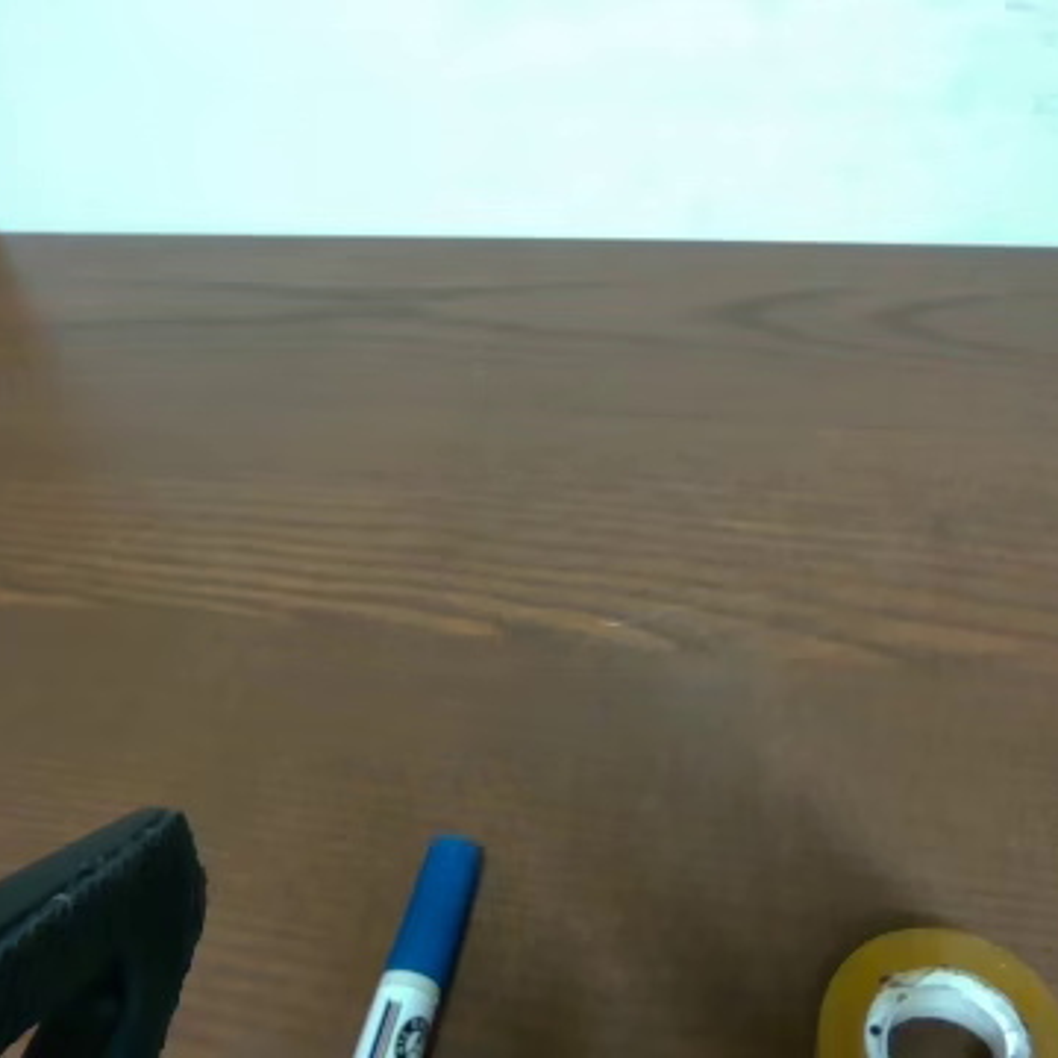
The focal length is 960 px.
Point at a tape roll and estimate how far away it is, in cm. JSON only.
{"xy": [938, 974], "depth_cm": 21.8}
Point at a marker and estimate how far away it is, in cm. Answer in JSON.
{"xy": [424, 956], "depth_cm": 23.2}
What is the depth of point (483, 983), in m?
0.239
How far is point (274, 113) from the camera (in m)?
0.575
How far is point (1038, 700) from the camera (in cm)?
30.1
